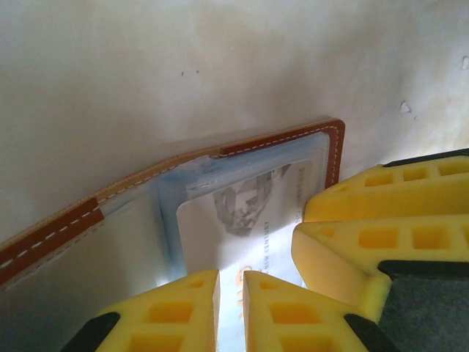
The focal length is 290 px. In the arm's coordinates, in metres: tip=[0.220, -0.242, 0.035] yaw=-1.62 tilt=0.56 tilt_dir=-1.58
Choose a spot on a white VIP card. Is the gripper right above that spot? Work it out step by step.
White VIP card: pixel (237, 227)
Where the gripper would land: (221, 270)
Offset right in the picture ≈ 0.006 m
Offset up in the picture ≈ 0.015 m
Picture right, in the arm's axes = (cos(yaw), sin(yaw)) = (cos(-1.62), sin(-1.62)) = (-0.049, -0.999)
Picture up, in the arm's axes = (-sin(yaw), cos(yaw)) = (0.999, -0.049)
Move = offset right * picture right + offset up * picture up = 0.006 * (-0.049, -0.999) + 0.015 * (0.999, -0.049) = (0.015, -0.007) m
Goal = tip + move = (0.220, -0.242) + (0.015, -0.007) = (0.235, -0.249) m
Distance to move = sqrt(0.015^2 + (-0.007)^2) = 0.017 m
Lined up (within 0.02 m)? 0.017 < 0.02, so yes
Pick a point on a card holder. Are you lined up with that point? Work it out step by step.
Card holder: pixel (103, 251)
Where the gripper would land: (221, 270)
Offset right in the picture ≈ -0.034 m
Offset up in the picture ≈ 0.015 m
Picture right, in the arm's axes = (cos(yaw), sin(yaw)) = (cos(-1.62), sin(-1.62)) = (-0.049, -0.999)
Picture up, in the arm's axes = (-sin(yaw), cos(yaw)) = (0.999, -0.049)
Move = offset right * picture right + offset up * picture up = -0.034 * (-0.049, -0.999) + 0.015 * (0.999, -0.049) = (0.017, 0.033) m
Goal = tip + move = (0.220, -0.242) + (0.017, 0.033) = (0.237, -0.209) m
Distance to move = sqrt(0.017^2 + 0.033^2) = 0.037 m
Lined up (within 0.02 m)? 0.037 >= 0.02, so no
